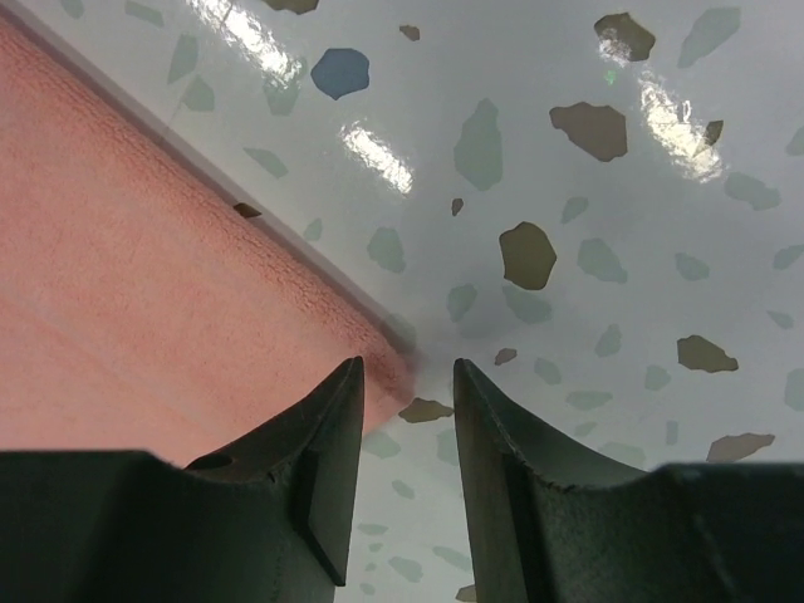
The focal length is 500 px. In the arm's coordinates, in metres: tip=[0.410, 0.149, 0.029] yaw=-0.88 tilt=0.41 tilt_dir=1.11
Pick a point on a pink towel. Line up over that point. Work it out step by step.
Pink towel: at (163, 327)
Where the gripper would land: (417, 338)
Error right in the image ≈ -0.095 m
Error up in the image ≈ -0.007 m (measured in the arm's xy plane; from this camera angle, the point appears above the landing spot)
Image right, in the arm's axes = (cos(yaw), sin(yaw)) = (cos(-0.88), sin(-0.88)) = (0.637, -0.771)
Image up, in the arm's axes = (-sin(yaw), cos(yaw)) = (0.771, 0.637)
Move = error right × image right + error up × image up = -0.095 × (0.637, -0.771) + (-0.007) × (0.771, 0.637) = (-0.066, 0.069) m
New position = tip + move = (0.410, 0.149) + (-0.066, 0.069) = (0.344, 0.218) m
Distance to move = √((-0.066)² + 0.069²) = 0.095 m
Lined up before moving (within 0.02 m)? 0.095 ≥ 0.02, so no
